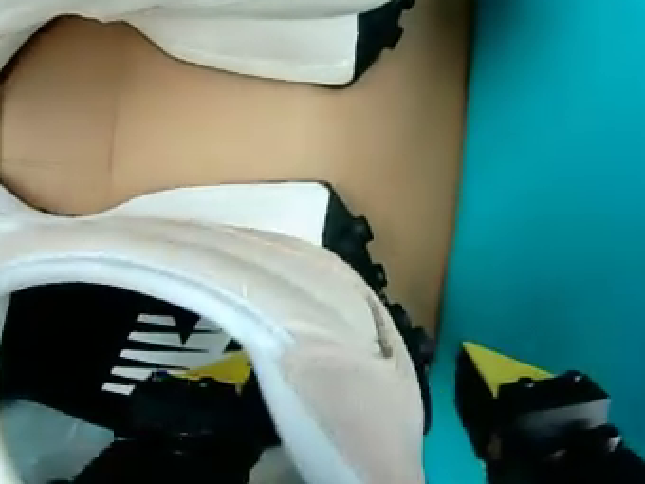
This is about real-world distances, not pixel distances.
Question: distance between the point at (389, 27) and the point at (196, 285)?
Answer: 4.3 inches

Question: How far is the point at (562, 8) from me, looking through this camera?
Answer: 3.6 inches

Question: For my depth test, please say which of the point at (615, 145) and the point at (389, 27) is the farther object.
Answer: the point at (389, 27)

